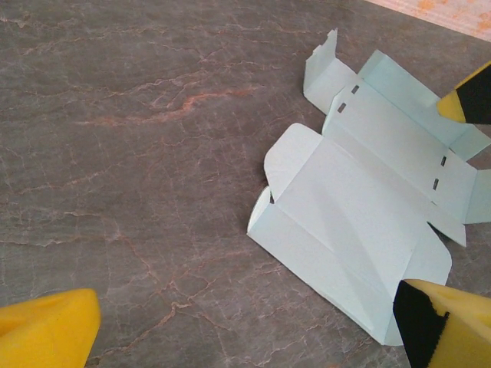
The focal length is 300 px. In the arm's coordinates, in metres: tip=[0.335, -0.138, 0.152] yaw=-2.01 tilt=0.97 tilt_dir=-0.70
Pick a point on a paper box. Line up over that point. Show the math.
Paper box: at (350, 206)
Spot straight below the gripper: (176, 319)
Offset right in the image ~ 0.163 m
Offset up in the image ~ 0.107 m
Image right, in the arm's axes = (cos(yaw), sin(yaw)) = (cos(-2.01), sin(-2.01)) = (-0.425, -0.905)
Image up, in the arm's axes = (-sin(yaw), cos(yaw)) = (0.905, -0.425)
Move = offset right * image right + offset up * image up = 0.163 * (-0.425, -0.905) + 0.107 * (0.905, -0.425) = (0.028, -0.193) m
Goal = tip + move = (0.335, -0.138) + (0.028, -0.193) = (0.363, -0.331) m
Length of the move = sqrt(0.028**2 + (-0.193)**2) = 0.195 m
Already lined up (within 0.02 m)? 0.195 >= 0.02, so no
